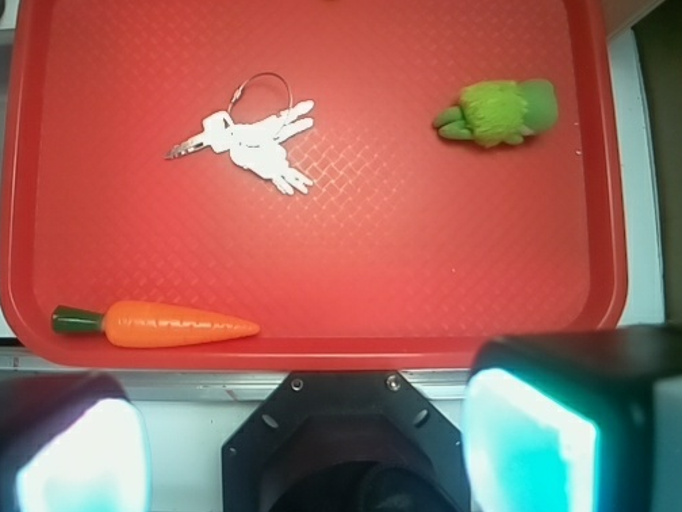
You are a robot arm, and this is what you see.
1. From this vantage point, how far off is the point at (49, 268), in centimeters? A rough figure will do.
28 centimeters.
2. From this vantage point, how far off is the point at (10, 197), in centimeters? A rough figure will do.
27 centimeters.
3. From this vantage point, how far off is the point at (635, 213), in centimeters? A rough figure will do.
33 centimeters.
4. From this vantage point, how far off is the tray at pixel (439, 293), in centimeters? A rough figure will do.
30 centimeters.
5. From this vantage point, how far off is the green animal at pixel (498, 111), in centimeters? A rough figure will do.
28 centimeters.
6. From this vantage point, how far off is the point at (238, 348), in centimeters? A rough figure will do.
28 centimeters.
